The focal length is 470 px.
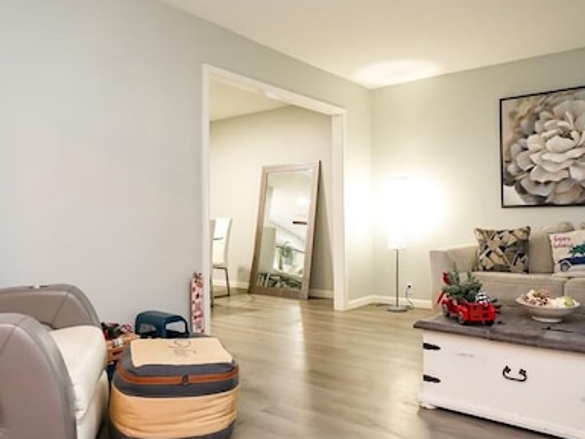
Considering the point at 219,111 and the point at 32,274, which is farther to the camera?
the point at 219,111

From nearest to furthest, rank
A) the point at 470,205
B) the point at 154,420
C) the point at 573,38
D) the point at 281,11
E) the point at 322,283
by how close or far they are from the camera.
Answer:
the point at 154,420 → the point at 281,11 → the point at 573,38 → the point at 470,205 → the point at 322,283

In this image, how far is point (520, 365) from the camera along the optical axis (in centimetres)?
220

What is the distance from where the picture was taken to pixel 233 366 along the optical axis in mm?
1938

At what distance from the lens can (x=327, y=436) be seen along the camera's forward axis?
6.89 ft

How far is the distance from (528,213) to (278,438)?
3604mm

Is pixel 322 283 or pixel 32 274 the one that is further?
pixel 322 283

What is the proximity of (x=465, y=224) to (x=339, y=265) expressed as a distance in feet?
4.49

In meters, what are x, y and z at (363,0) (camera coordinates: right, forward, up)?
(0.49, 3.33, 1.53)

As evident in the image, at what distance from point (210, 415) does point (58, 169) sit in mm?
1657

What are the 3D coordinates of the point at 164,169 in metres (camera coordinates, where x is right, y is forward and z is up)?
(-0.89, 3.25, 0.35)

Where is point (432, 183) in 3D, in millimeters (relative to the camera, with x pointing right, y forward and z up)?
(1501, 5207, 394)

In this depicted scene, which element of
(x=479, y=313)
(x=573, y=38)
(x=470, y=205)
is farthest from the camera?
(x=470, y=205)

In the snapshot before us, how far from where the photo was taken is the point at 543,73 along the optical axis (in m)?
4.59

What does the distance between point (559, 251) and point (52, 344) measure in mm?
3914

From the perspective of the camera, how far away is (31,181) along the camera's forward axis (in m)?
2.51

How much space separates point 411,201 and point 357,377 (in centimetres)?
277

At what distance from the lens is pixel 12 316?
55.1 inches

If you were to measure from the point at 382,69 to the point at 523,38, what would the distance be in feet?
4.24

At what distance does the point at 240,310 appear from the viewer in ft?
16.5

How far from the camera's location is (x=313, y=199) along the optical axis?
19.1 feet

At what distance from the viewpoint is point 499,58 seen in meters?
4.64

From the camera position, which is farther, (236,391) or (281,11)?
(281,11)
